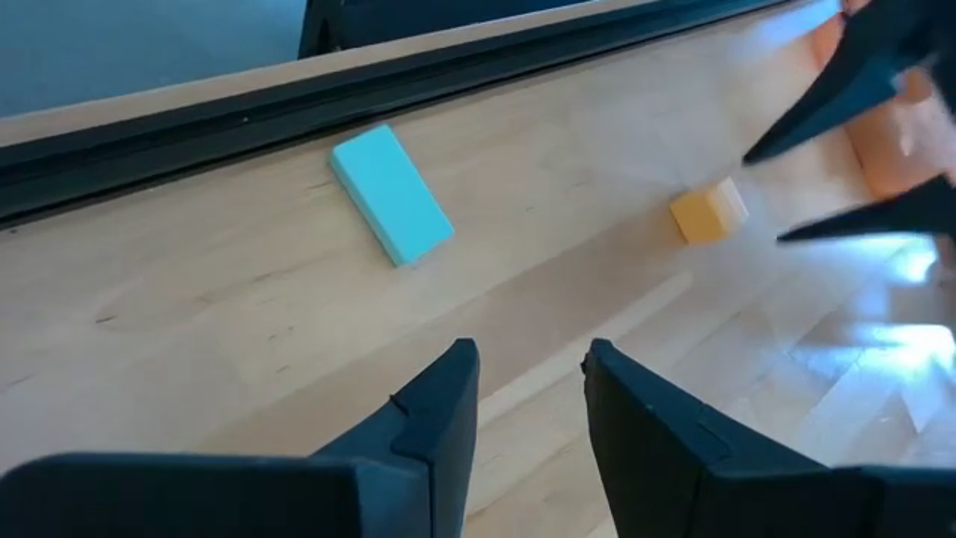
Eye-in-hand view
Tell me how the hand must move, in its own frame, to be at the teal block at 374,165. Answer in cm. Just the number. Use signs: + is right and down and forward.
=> (-6.0, -2.7, 12.7)
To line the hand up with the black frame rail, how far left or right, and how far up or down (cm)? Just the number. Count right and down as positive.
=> (-15.5, -3.3)
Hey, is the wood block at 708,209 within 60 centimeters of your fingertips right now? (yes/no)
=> Yes.
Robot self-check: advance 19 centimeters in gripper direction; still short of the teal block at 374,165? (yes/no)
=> No.
